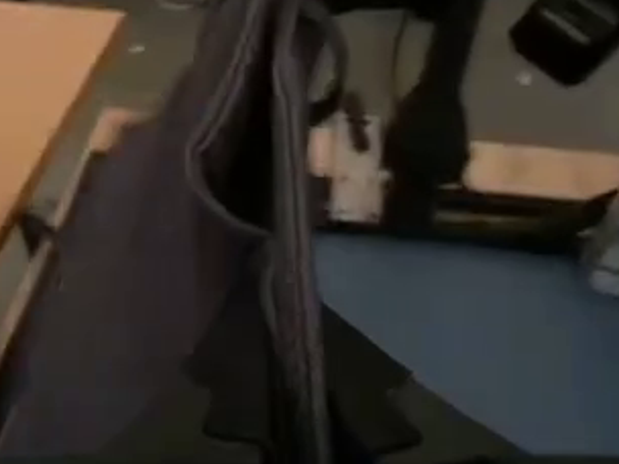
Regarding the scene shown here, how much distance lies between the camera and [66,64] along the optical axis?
2.927ft

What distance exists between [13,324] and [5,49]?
0.473 m

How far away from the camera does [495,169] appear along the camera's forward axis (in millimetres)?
851

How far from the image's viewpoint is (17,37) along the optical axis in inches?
36.73

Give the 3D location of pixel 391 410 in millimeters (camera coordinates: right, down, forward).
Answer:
(8, 18, 68)

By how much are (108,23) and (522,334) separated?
73.8cm

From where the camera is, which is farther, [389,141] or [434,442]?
[389,141]

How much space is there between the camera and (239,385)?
0.071 m

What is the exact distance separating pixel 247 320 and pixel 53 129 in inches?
30.72

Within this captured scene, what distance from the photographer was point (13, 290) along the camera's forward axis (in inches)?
26.58

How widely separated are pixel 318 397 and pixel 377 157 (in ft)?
2.507

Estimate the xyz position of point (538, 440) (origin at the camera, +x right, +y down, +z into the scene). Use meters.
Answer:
(0.203, 0.187, 0.625)

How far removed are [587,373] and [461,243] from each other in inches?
7.42

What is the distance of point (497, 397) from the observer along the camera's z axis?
2.134ft

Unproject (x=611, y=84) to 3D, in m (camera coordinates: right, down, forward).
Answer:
(1.159, -0.575, 2.676)

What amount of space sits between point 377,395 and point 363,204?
0.714 meters

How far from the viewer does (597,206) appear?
752 millimetres

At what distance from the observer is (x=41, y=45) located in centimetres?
92.1

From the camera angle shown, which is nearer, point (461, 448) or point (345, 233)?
point (461, 448)

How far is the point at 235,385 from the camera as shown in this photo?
0.234 feet

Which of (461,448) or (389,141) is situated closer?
(461,448)
